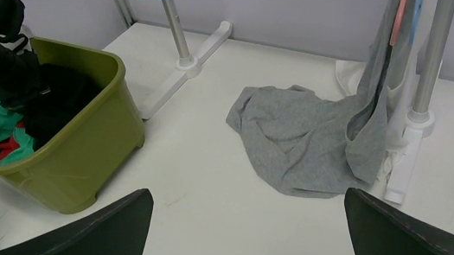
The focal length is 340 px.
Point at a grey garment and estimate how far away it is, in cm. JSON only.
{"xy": [315, 148], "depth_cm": 59.1}
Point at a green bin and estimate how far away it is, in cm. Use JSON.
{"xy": [63, 175], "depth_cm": 51.3}
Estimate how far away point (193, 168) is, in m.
0.622
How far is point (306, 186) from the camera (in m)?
0.554
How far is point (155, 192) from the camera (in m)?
0.601
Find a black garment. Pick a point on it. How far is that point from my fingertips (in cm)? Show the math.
Where the fingertips would meet: pixel (246, 197), depth ≈ 14.9 cm
Black garment: pixel (73, 88), depth ≈ 59.0 cm
Ahead = object depth - fingertip depth = 59.0 - 14.9 = 44.1 cm
Right of the fingertips ≈ -31.0 cm
Down from the fingertips ≈ -13.9 cm
Straight-line distance = √(ahead² + right² + down²) = √(44.1² + (-31.0)² + (-13.9)²) = 55.7 cm
